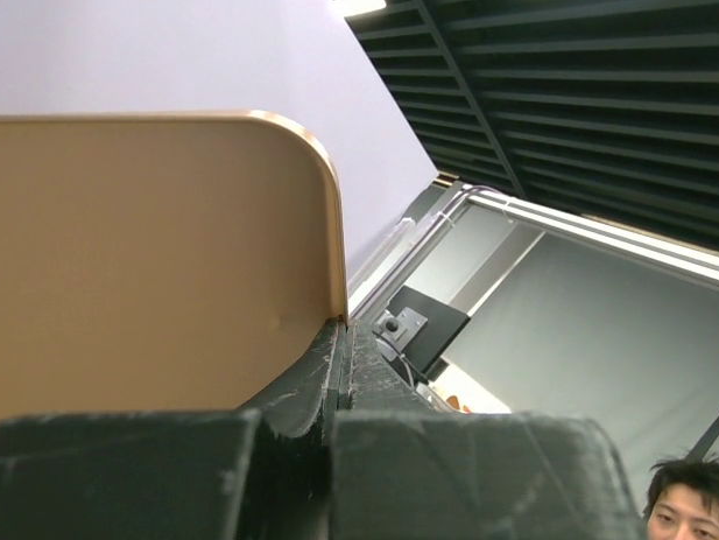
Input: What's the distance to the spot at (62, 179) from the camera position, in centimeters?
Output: roughly 13.2 cm
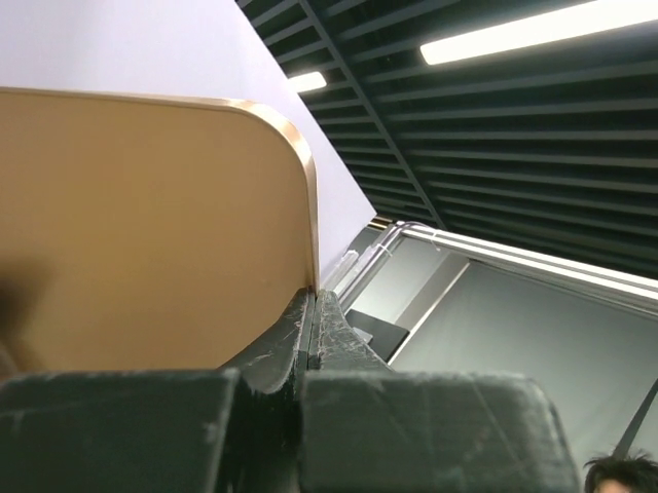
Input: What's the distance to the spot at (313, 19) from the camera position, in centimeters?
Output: roughly 304.5 cm
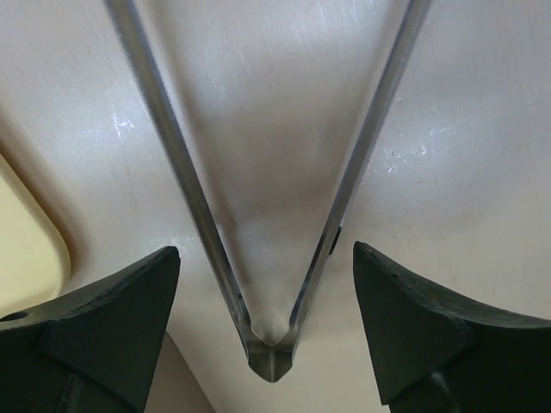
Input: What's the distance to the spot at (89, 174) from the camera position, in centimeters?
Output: roughly 15.6 cm
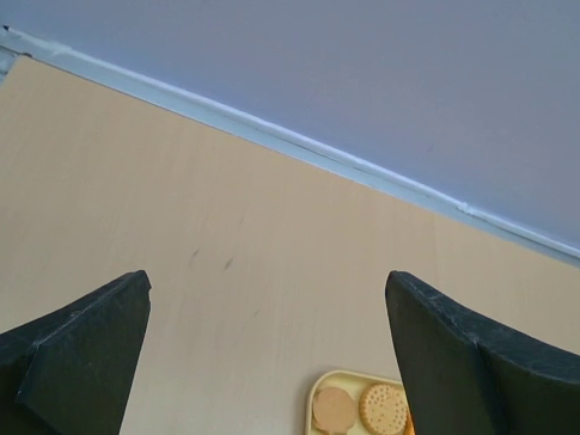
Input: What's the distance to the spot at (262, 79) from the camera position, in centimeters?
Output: roughly 51.7 cm
